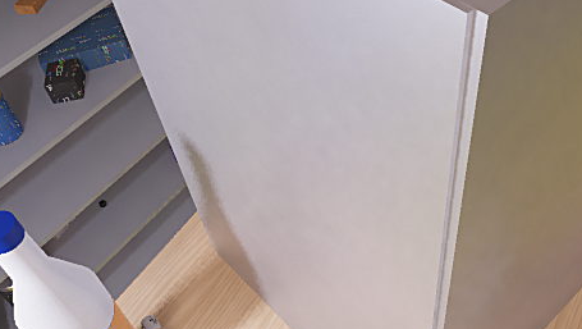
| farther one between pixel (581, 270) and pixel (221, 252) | pixel (221, 252) |
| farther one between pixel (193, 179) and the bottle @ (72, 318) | pixel (193, 179) |
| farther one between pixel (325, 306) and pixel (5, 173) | pixel (5, 173) |
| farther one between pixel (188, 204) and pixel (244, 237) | pixel (188, 204) |
